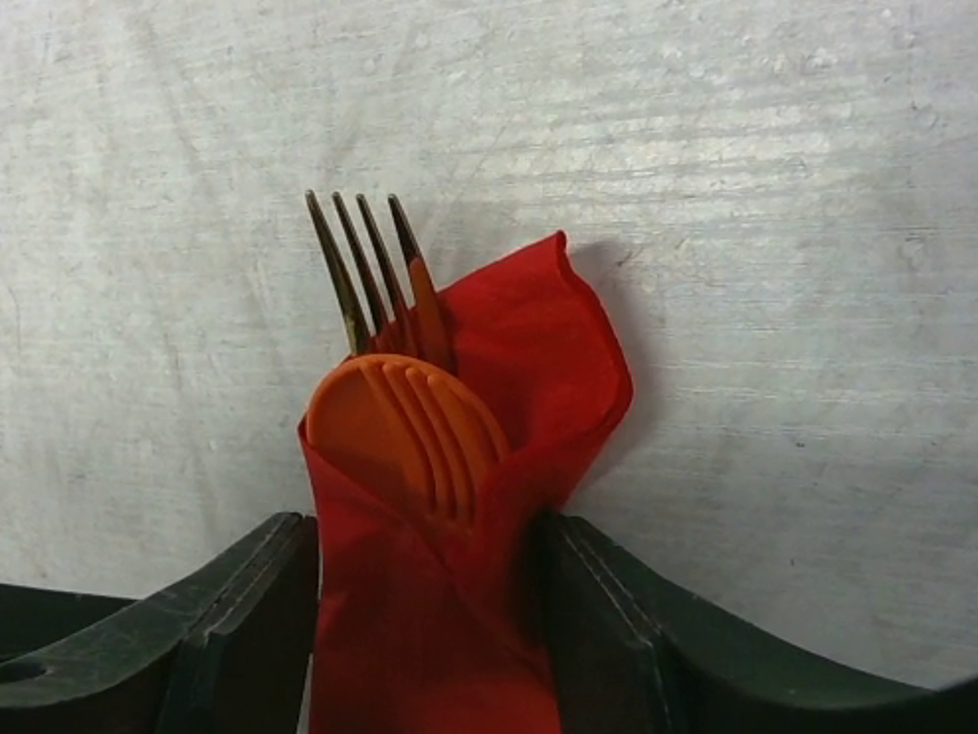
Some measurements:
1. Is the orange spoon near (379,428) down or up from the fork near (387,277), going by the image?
down
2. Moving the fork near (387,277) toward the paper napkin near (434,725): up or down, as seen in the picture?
down
